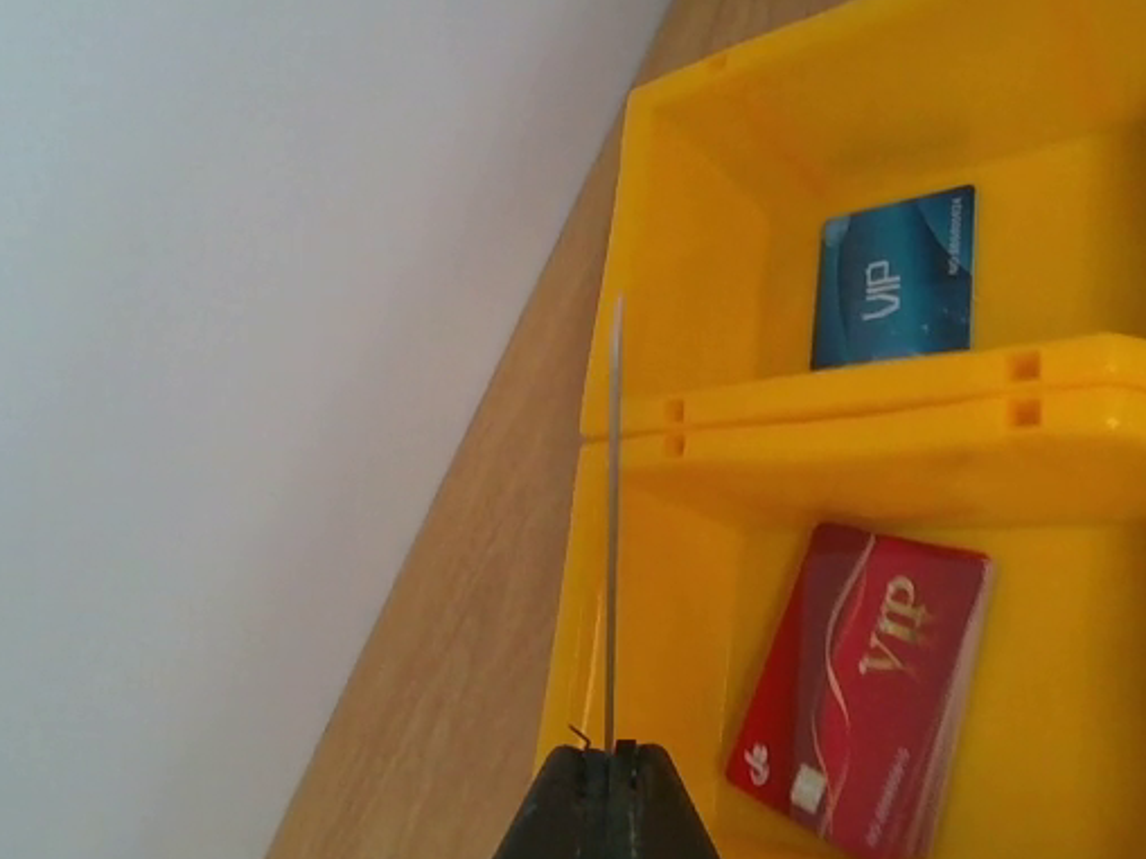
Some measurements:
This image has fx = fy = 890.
Q: In the frame, which way do you look from the red card @ <862, 686> to find the blue card @ <896, 280>: down or up?
A: up
Q: Is the red card @ <862, 686> less than 1.1 inches in width? (Y/N)
A: N
Q: To be horizontally centred in the wrist-camera photo, does the red card @ <862, 686> need to move right or left?
A: left
